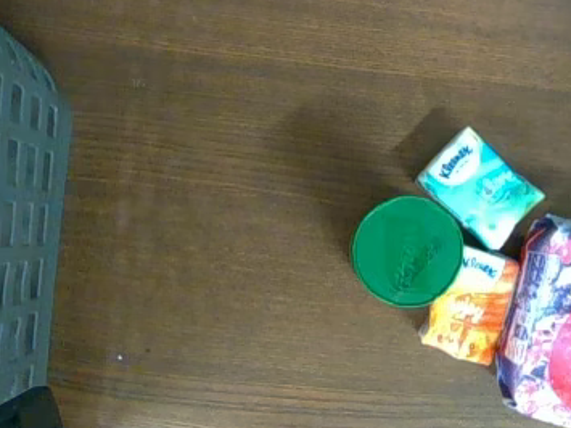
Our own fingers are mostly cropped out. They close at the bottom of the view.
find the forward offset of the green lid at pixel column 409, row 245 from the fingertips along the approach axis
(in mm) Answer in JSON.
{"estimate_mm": 204}

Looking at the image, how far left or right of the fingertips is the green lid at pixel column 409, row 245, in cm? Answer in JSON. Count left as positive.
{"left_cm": -5.1}

